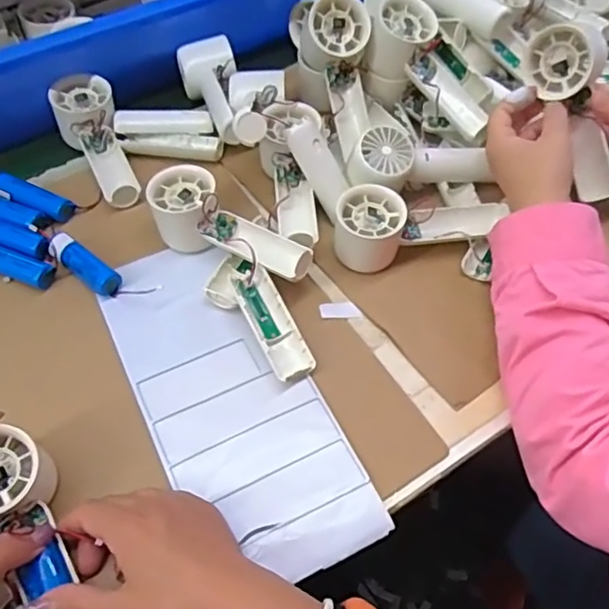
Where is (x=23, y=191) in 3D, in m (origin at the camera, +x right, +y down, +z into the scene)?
(-0.254, -0.102, 0.552)

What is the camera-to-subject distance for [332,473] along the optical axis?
1.415ft

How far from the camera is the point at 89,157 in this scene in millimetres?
587

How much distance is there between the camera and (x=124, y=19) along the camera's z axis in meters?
0.599

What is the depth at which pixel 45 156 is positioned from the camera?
0.612 m

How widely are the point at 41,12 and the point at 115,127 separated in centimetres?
19.0

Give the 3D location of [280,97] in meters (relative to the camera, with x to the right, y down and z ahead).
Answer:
(-0.023, -0.198, 0.589)

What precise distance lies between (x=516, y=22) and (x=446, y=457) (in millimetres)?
451

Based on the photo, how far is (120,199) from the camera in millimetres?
559

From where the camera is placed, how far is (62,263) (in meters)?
0.516

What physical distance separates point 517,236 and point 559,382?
0.394 feet

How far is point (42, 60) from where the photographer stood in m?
0.569

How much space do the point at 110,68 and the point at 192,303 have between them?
0.278 m

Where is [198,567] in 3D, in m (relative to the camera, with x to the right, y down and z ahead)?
(-0.060, 0.149, 0.339)

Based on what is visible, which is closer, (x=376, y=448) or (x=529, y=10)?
(x=376, y=448)

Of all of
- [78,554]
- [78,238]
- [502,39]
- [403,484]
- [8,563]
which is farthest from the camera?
[502,39]

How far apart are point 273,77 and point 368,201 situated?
175 millimetres

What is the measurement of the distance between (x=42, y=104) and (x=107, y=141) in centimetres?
7.1

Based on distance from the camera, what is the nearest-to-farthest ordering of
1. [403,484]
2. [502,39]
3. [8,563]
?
[8,563] < [403,484] < [502,39]

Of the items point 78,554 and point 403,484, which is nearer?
point 78,554

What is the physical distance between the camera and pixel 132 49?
0.619m

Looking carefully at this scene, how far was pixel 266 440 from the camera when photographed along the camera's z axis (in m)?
0.450
